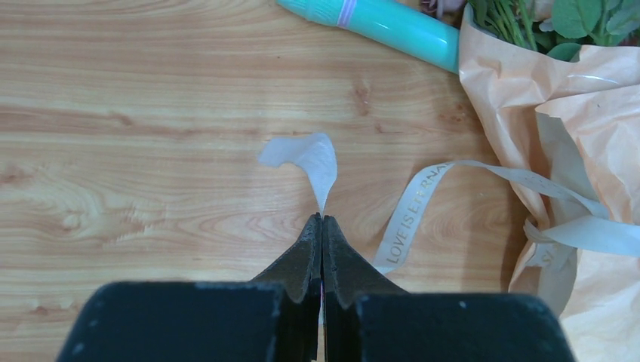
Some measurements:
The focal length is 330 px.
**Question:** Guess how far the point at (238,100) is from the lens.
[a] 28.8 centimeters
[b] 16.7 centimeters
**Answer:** [a]

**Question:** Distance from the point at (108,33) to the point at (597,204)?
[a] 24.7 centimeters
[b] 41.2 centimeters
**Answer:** [b]

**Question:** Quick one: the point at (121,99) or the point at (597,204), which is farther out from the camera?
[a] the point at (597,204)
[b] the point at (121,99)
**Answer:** [b]

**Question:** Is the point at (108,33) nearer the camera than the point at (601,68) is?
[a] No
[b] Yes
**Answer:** [a]

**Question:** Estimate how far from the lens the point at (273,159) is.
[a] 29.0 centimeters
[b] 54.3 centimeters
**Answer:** [a]

